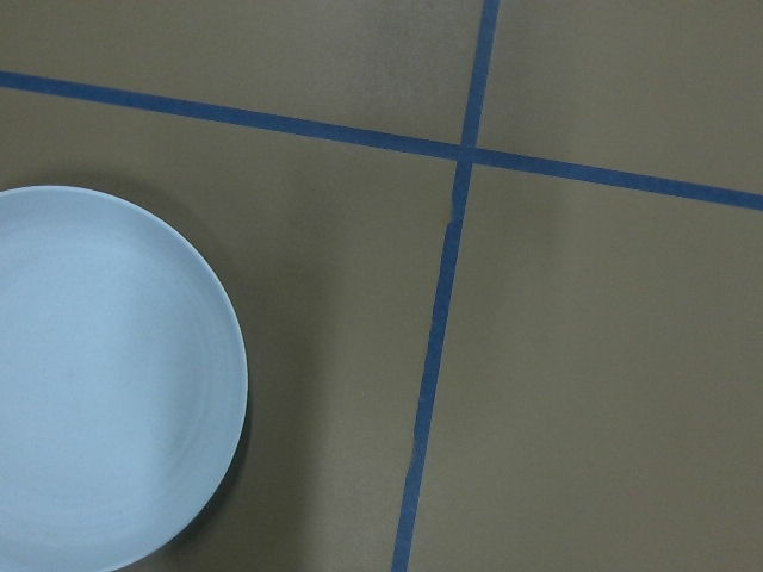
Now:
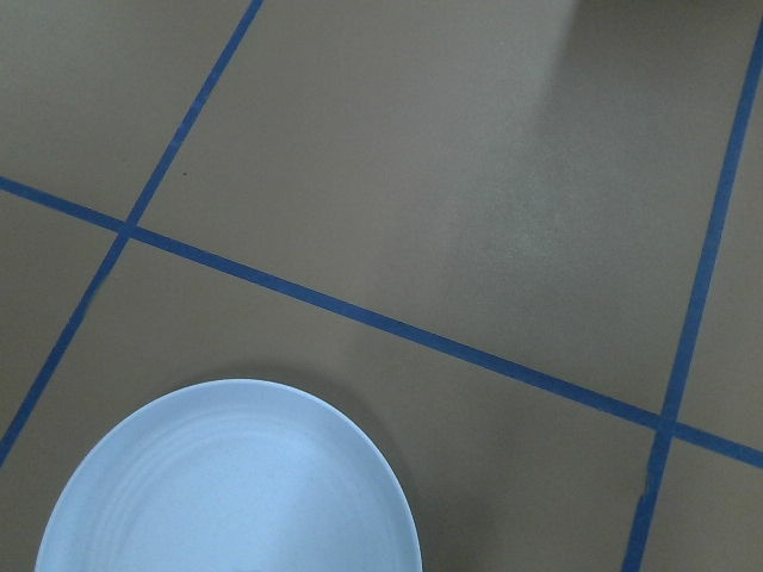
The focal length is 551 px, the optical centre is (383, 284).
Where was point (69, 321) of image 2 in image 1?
out of view
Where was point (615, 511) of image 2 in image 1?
[426, 243]
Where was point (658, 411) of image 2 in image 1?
[458, 142]
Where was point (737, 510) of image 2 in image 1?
[535, 219]
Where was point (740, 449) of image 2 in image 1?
[536, 163]
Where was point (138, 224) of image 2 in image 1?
out of view
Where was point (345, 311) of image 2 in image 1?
[123, 101]
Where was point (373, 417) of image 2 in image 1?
[179, 206]
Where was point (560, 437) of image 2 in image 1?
[368, 186]
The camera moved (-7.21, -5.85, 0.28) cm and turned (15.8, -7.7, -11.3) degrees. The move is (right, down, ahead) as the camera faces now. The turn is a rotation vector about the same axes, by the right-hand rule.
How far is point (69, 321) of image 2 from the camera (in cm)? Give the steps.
Match in image 1: out of view, so can't triangulate
Depth ≈ 39.5 cm
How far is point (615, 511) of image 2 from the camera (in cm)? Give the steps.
Match in image 1: (426, 243)
Lens distortion: small
Corrected for the turn = (426, 243) rotated by (-15.8, 7.7, 11.3) degrees = (496, 414)
Parallax in x = 496 − 615 = -119 px
Pixels from centre = 496 − 383 = 113 px
Depth = (focal length × move right − pixels from centre × move ahead) ÷ parallax = (551 × (-7.21) − 113 × 0.28) ÷ (-119) = (-3972.71 − 31.64) ÷ (-119) = -4004.35 ÷ (-119) = 33.6 cm
